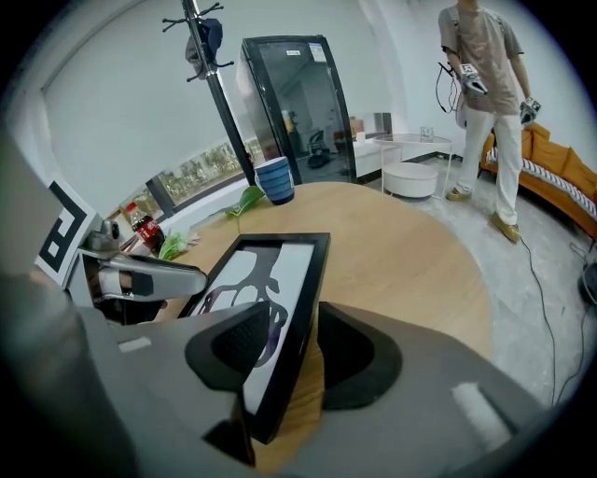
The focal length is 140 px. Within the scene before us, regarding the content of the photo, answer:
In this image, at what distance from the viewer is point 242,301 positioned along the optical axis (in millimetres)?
138

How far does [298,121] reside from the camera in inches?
18.85

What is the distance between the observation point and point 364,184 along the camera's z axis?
1.239 m

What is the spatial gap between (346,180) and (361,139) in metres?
0.783

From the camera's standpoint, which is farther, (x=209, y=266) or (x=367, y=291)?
(x=209, y=266)

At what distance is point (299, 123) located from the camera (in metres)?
0.484

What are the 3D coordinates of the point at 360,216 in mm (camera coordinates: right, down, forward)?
(96, -23, 198)

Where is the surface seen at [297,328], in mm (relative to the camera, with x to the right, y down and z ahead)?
(1, 75, 97)

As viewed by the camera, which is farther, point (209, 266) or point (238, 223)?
point (238, 223)

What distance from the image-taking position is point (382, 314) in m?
0.093

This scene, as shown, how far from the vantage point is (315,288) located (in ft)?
0.392

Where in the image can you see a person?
(490, 102)

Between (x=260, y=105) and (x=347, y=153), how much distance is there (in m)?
0.451

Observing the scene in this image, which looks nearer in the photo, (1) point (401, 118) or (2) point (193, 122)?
(2) point (193, 122)

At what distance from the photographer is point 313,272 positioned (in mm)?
134

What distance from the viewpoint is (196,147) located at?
0.794 meters

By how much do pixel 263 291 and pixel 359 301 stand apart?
0.300ft

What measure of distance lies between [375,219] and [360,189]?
0.107m
